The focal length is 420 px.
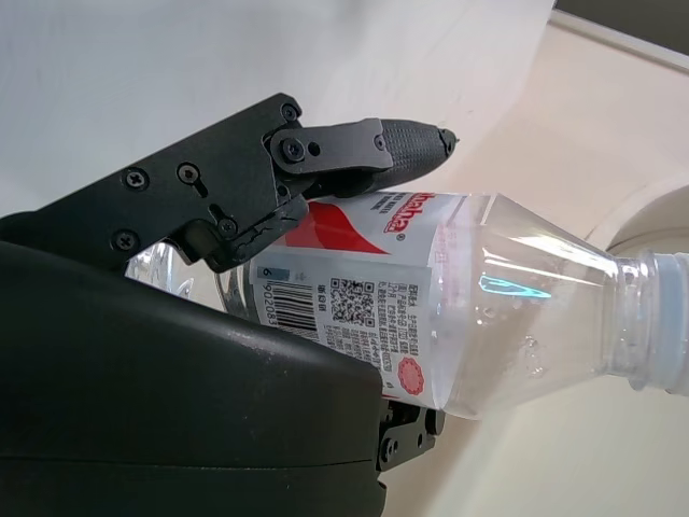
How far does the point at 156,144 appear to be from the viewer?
21.8 centimetres
